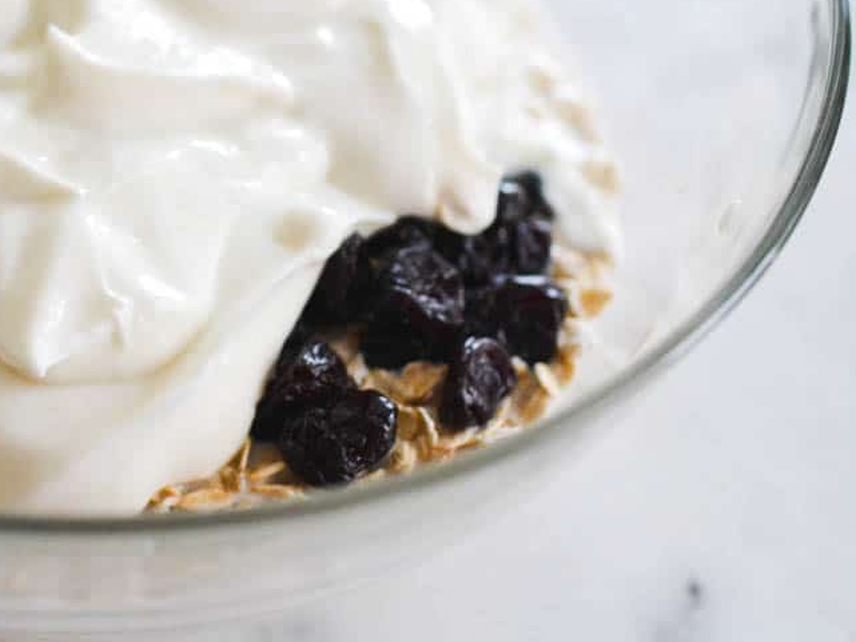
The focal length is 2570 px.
Query: What is the distance between the camera and the dark dried fruit at pixel [339, 438]?
Result: I'd say 0.328 m.
Query: depth check: the surface at [687, 58] vs the dried cranberry at pixel [414, 311], which is farther
Result: The surface at [687, 58] is further.
Query: what is distance of the surface at [359, 91] to the camera
Result: Somewhere near 0.348 m.
Query: Tell me how far into the scene the surface at [104, 172] sits, measured from the camera.
Result: Looks like 0.333 m.
